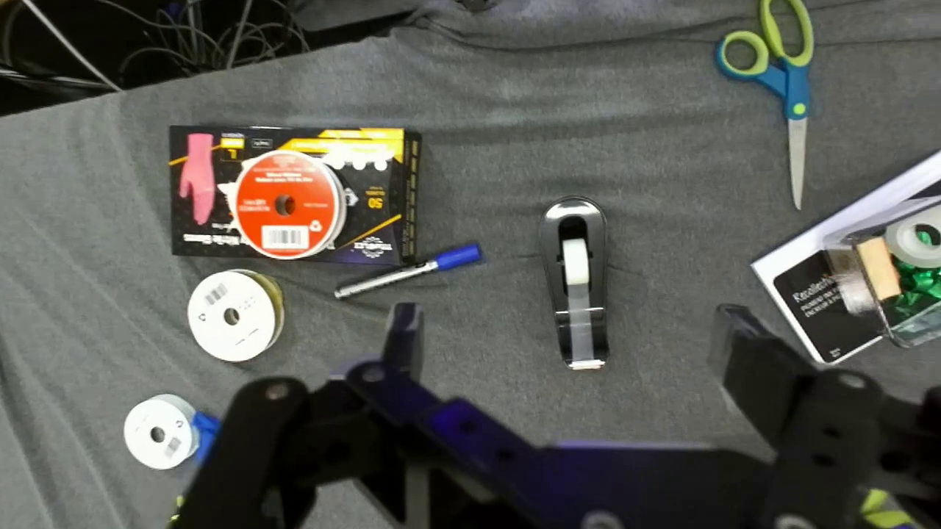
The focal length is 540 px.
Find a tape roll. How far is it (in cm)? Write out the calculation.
Position in the image: (162, 434)
Endpoints: (155, 396), (167, 468)
Span in pixels = √((167 − 155)² + (468 − 396)²) = 73 px
Physical span ≈ 8.5 cm
Depth = focal length × physical span / span in pixels = 540 × 8.5 / 73 = 62.9 cm
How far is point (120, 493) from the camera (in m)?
0.659
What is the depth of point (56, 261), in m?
0.636
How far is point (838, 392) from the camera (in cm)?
11.1
